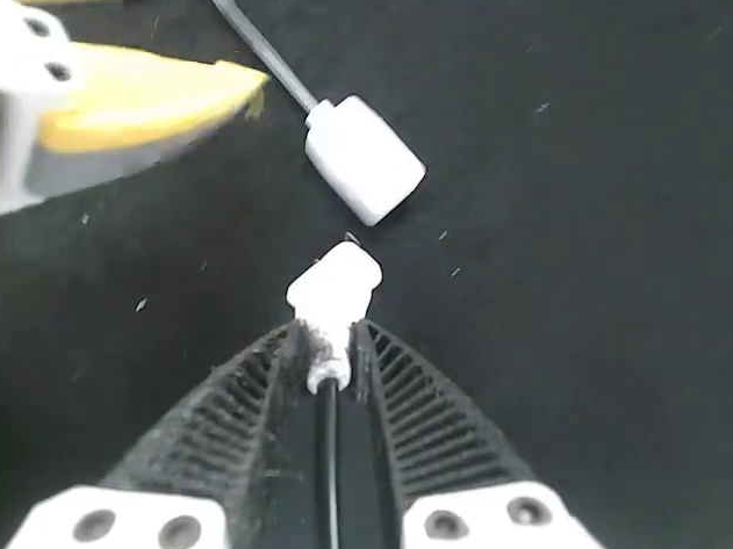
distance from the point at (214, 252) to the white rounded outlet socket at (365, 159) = 78 millimeters.
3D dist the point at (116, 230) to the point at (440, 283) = 146 millimeters.
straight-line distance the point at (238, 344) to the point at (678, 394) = 220 millimeters.
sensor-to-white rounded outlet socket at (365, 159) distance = 232 millimeters.
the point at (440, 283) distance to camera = 252 millimeters.
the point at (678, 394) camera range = 271 millimeters.
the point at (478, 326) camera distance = 253 millimeters.
